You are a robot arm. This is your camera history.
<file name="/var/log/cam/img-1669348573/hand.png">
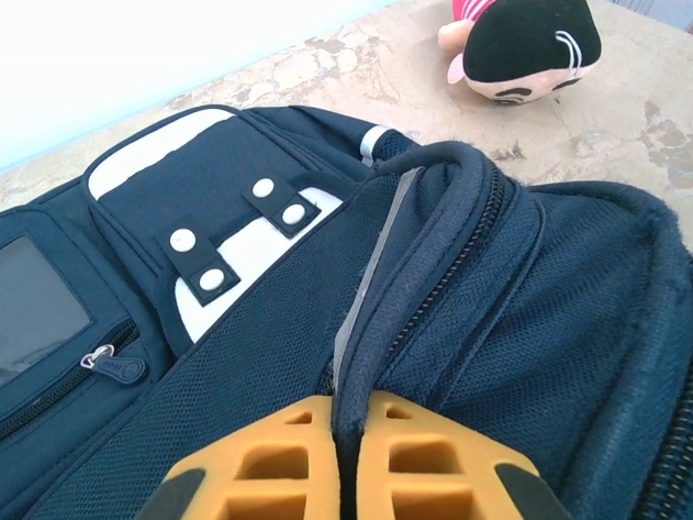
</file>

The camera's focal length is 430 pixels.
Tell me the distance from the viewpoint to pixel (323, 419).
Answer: 7.8 cm
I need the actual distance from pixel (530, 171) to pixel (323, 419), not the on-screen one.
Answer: 34.9 cm
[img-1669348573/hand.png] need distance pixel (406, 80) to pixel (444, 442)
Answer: 43.3 cm
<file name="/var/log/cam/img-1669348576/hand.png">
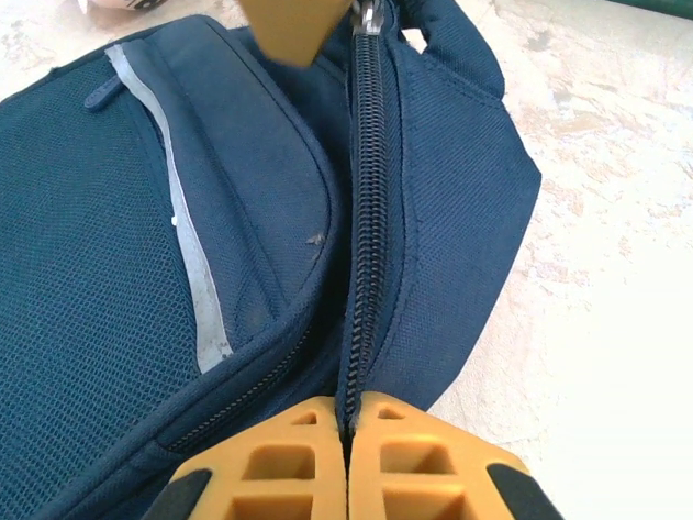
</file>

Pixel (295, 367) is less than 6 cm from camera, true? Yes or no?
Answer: No
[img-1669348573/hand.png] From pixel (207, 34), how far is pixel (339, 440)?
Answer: 46.4 cm
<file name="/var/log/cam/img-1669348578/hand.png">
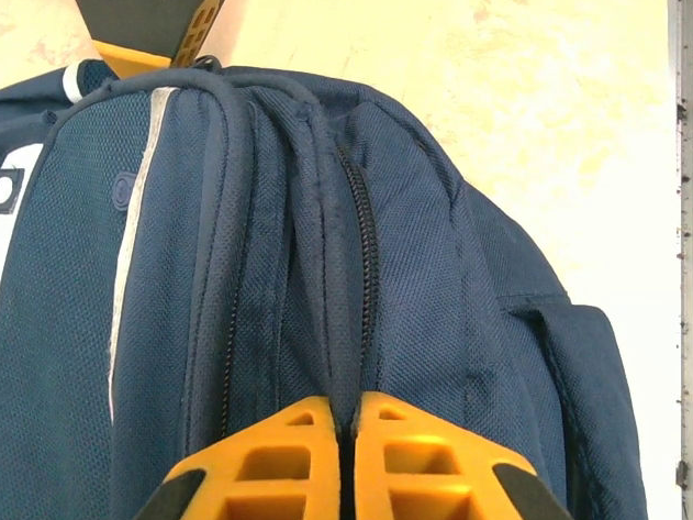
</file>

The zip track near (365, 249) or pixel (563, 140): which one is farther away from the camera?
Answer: Pixel (563, 140)
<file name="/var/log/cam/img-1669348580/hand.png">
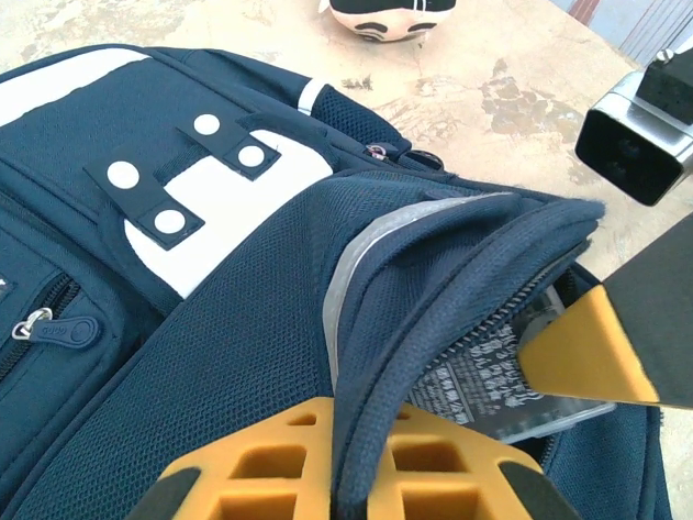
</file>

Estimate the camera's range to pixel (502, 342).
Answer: 12.8 cm
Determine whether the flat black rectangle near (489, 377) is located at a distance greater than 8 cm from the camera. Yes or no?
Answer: Yes
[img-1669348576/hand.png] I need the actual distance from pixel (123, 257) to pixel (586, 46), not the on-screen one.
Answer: 30.1 cm
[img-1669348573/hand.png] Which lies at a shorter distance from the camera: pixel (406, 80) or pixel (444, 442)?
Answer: Pixel (444, 442)
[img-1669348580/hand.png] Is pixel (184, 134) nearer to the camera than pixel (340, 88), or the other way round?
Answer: Pixel (184, 134)
